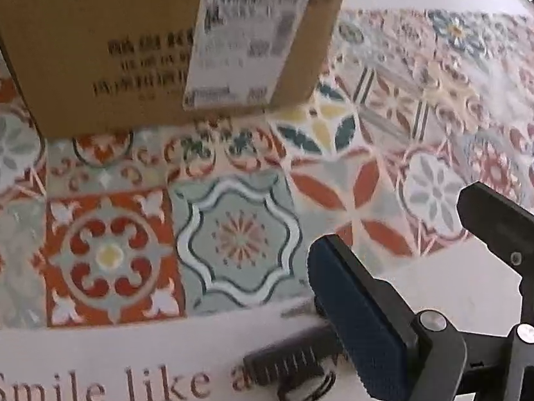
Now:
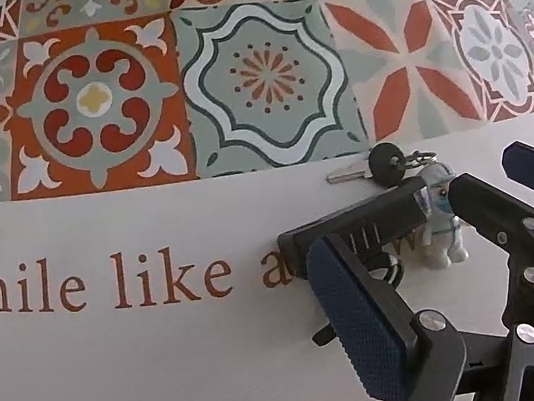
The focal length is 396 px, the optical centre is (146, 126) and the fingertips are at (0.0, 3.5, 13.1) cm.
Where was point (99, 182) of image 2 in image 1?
[114, 318]
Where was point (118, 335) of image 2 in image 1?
out of view
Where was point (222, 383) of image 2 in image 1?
out of view
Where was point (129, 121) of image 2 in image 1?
[136, 274]
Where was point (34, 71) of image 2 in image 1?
[61, 229]
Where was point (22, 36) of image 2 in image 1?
[49, 197]
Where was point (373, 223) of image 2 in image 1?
[310, 347]
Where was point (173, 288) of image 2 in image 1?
[168, 392]
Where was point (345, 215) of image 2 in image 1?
[293, 338]
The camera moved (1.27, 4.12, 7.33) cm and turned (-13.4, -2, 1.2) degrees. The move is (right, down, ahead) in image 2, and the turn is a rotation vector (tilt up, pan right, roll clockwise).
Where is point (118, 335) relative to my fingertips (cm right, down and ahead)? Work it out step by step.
Same point in image 1: out of view, so can't triangulate
Estimated depth ≈ 16.0 cm
Right of the camera ≈ -1.2 cm
Down from the camera ≈ 9.4 cm
From the fingertips = (right, down, depth) − fingertips = (-1.2, 9.4, 16.0) − (0.0, 3.5, 13.1) = (-1.2, 5.9, 2.9) cm
Between the fingers? no
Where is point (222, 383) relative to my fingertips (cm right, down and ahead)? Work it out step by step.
Same point in image 1: out of view, so can't triangulate
Estimated depth ≈ 14.7 cm
Right of the camera ≈ 3.4 cm
Down from the camera ≈ 11.4 cm
From the fingertips = (right, down, depth) − fingertips = (3.4, 11.4, 14.7) − (0.0, 3.5, 13.1) = (3.4, 7.9, 1.6) cm
Between the fingers? no
